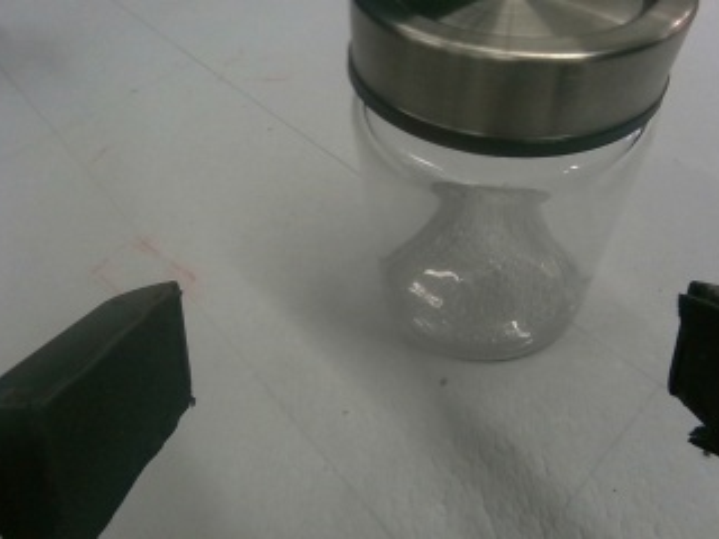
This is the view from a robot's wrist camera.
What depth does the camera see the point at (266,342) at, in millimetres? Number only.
181
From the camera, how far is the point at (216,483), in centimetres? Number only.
15.4
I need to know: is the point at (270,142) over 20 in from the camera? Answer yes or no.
No
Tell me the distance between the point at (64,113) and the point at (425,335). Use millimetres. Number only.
254
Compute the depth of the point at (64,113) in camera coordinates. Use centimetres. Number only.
28.9
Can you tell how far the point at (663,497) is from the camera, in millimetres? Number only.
133
